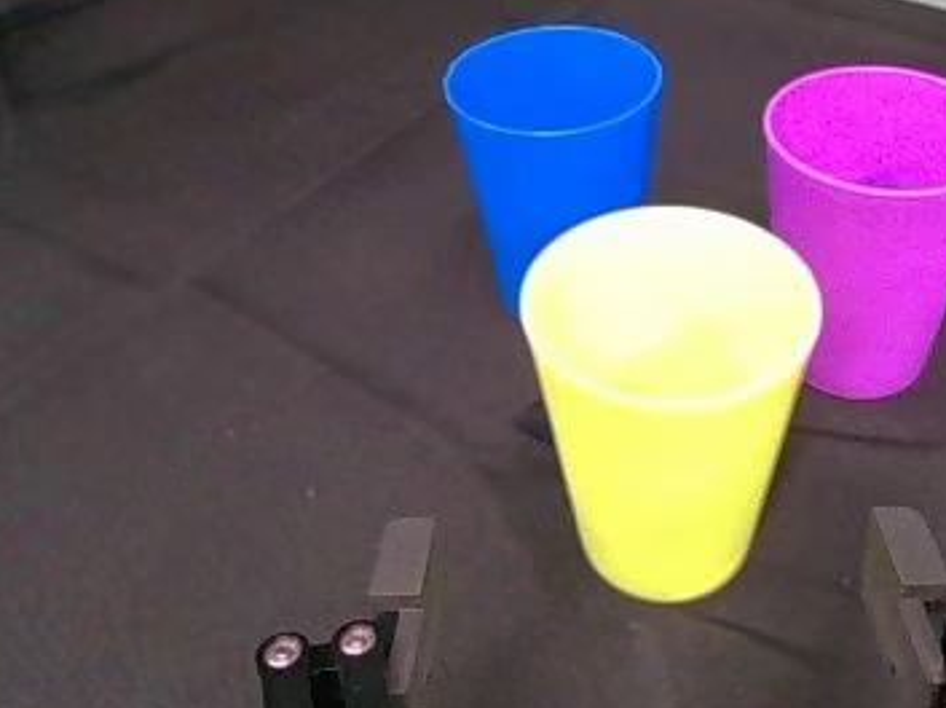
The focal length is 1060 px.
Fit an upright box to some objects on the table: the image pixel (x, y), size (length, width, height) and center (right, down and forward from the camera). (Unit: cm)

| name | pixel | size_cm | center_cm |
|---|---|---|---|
| yellow cup | [671, 347] | [6.3, 6.2, 8.2] | [4.6, 1.7, 25.2] |

